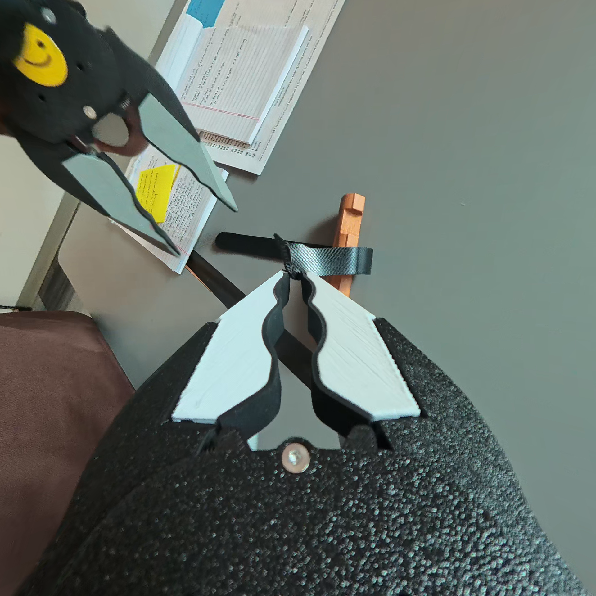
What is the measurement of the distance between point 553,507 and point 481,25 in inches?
12.33

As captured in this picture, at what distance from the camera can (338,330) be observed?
0.301 ft

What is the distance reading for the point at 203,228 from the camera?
0.941ft

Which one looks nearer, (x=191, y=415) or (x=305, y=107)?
(x=191, y=415)

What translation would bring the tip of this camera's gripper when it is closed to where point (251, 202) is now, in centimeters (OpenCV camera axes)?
(-4.7, -8.5, 10.6)

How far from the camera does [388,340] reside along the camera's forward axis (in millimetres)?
87

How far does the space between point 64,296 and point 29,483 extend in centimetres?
246.7

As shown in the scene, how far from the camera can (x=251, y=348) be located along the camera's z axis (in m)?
0.083

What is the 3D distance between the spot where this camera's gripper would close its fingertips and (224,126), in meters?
0.240

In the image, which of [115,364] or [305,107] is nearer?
[305,107]

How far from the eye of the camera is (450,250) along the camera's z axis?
0.561 feet

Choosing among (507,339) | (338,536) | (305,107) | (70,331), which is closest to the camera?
(338,536)

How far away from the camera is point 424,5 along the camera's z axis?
0.203m

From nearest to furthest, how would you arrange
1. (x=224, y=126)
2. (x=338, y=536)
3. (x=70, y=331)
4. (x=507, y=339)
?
1. (x=338, y=536)
2. (x=507, y=339)
3. (x=224, y=126)
4. (x=70, y=331)

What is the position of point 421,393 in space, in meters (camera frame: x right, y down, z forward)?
(0.034, 0.027, 0.070)

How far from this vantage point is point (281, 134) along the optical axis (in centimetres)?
25.3

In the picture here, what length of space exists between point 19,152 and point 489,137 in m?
2.779

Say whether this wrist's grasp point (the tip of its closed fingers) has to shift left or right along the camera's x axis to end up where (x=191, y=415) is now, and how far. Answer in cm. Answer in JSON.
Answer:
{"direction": "left", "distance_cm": 2.7}

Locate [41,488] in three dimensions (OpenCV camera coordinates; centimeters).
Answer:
(-18.0, 13.3, 17.5)

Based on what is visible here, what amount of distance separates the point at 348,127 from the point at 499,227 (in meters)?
0.147

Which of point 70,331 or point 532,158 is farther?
point 70,331

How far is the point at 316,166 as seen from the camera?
0.229 m

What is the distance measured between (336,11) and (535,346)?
1.105 ft

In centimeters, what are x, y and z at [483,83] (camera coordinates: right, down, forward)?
(13.0, -15.1, 17.6)

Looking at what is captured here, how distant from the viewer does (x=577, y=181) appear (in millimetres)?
146

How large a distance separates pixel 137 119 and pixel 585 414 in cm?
34.3

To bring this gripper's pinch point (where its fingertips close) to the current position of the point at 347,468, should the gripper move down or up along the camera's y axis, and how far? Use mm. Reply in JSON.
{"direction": "down", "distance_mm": 48}
